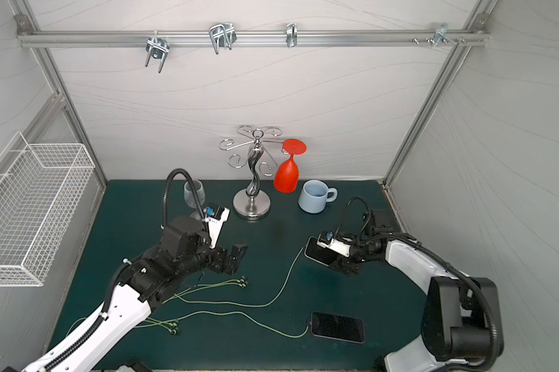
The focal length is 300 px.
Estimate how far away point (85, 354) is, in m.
0.426
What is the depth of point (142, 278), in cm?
51.3
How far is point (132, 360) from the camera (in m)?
0.684
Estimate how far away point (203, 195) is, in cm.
101.5
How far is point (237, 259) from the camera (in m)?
0.647
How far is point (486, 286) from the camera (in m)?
0.473
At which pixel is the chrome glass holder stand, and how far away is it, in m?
(253, 204), 1.158 m
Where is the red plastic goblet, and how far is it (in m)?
(287, 173), 0.993 m
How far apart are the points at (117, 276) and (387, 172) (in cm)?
113.4
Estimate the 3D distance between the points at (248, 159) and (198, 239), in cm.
48.0
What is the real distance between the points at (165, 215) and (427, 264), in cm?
48.6
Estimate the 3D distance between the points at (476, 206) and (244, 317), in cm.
72.2
